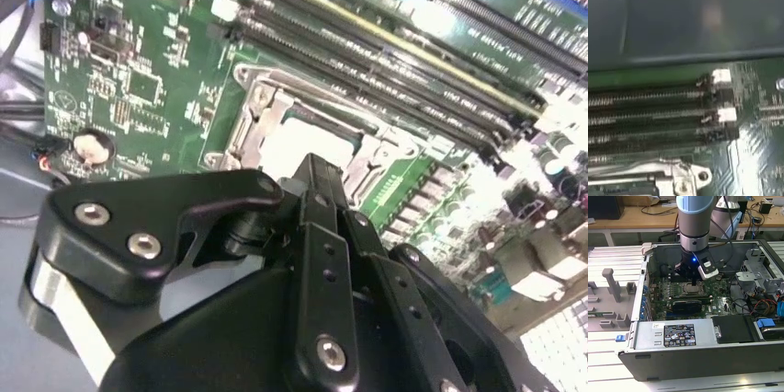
Compute the depth of pixel (752, 45) in camera coordinates. I need it in mm. Digits only.
226

So how far away from us is pixel (743, 9) in this picture? I need it in mm. Digits only.
177

distance camera pixel (627, 59)
I need it in mm. Digits only.
214

depth from camera for pixel (612, 148)
I need it in mm. Digits only.
208

Does pixel (735, 88) fall at a range of less than 120mm from the camera? (Y/N)
N

How far off is pixel (603, 160) from whoever took this picture? I need it in mm. Digits only.
206

